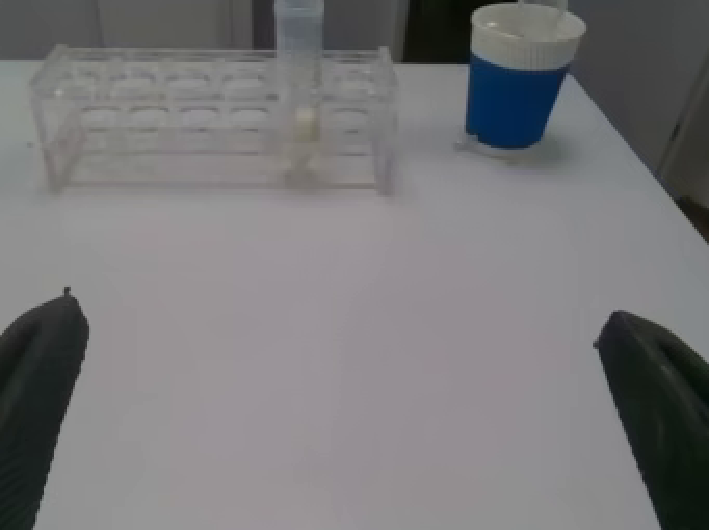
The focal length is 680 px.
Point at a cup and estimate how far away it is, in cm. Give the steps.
Pixel: (529, 34)
Endpoints: (471, 65), (567, 71)
Apparent span = √((567 - 471)² + (71 - 65)²) = 96 px
Real span ≈ 6.6 cm
Depth = focal length · real span / apparent span = 680 · 6.6 / 96 = 46.8 cm
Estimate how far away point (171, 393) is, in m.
0.33
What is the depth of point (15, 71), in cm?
62.1
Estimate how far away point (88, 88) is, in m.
0.45
